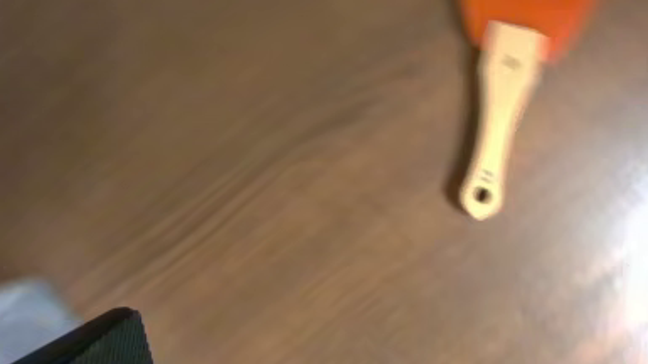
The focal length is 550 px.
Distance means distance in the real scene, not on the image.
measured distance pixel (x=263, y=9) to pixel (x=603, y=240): 11 inches.
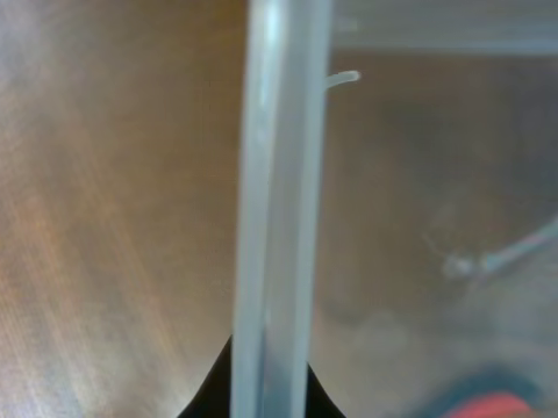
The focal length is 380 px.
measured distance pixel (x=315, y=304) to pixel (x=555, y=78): 6 inches.
